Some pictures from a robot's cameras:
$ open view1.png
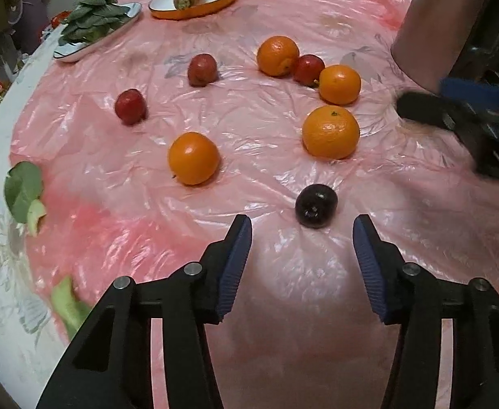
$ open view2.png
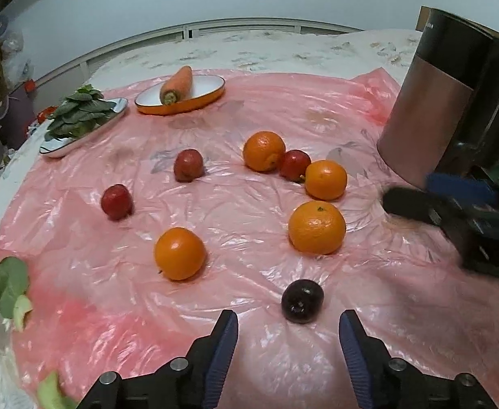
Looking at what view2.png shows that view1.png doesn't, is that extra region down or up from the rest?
up

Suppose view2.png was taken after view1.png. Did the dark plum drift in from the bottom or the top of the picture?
the top

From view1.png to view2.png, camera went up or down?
up

